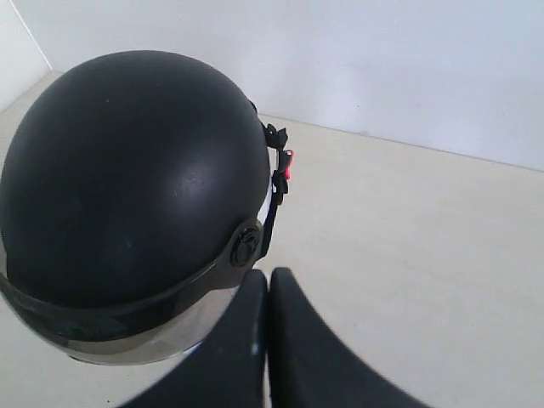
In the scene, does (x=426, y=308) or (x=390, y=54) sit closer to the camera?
(x=426, y=308)

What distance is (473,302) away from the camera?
557 millimetres

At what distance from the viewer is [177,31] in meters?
0.778

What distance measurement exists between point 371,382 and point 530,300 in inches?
23.23

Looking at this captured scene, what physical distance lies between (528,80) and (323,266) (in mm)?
379

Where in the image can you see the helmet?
(127,171)

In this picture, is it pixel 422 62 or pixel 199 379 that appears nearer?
pixel 199 379

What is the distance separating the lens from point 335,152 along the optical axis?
768mm

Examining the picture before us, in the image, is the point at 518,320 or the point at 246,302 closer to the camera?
the point at 246,302

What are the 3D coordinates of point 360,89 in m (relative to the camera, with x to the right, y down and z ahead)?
(0.151, -0.159, 0.703)

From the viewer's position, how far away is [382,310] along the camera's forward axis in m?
0.567

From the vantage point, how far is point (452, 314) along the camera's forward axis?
55.0 centimetres

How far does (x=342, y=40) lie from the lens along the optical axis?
64.5 centimetres

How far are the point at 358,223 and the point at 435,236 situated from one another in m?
0.114

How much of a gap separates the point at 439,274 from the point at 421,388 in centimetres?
15.6

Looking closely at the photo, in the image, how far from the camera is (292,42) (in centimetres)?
68.5

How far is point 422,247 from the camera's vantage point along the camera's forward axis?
2.028 ft

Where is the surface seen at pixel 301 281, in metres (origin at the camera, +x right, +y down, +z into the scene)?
(0.045, 0.142, 0.612)
